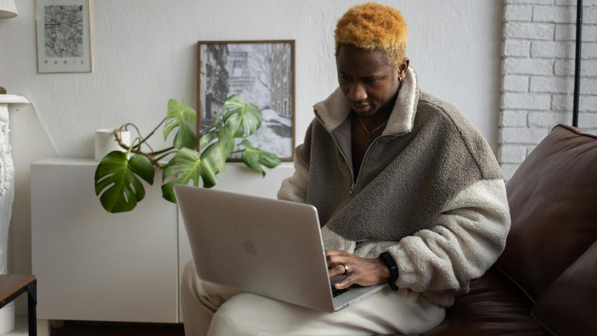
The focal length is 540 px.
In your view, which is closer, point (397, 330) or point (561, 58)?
point (397, 330)

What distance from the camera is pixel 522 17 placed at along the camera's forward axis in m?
2.42

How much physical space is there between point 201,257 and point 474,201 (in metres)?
0.69

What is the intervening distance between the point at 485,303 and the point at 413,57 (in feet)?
4.63

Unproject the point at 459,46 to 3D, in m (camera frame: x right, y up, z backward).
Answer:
(0.75, 0.56, -2.50)

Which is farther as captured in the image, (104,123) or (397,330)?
(104,123)

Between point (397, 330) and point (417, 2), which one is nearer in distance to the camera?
point (397, 330)

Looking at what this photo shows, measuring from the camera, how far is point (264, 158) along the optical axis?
2.39 m

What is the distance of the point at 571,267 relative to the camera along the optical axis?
111 centimetres

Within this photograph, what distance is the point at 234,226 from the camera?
1.18 metres

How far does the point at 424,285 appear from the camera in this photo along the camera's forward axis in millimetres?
1312

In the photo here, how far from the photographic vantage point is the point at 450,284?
4.28 feet

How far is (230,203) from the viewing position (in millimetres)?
1156

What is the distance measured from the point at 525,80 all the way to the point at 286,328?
179 centimetres

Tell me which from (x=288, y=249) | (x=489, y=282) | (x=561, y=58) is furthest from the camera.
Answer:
(x=561, y=58)

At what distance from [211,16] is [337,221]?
145 centimetres

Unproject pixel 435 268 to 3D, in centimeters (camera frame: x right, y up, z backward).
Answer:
(33, -24, -130)

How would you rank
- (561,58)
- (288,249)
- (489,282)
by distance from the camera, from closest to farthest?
(288,249) < (489,282) < (561,58)

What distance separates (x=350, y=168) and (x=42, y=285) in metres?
1.67

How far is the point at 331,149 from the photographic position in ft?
5.48

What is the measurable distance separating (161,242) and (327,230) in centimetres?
116

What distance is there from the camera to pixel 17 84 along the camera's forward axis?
2.58 meters

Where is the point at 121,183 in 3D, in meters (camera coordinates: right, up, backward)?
(-0.71, -0.06, -2.16)
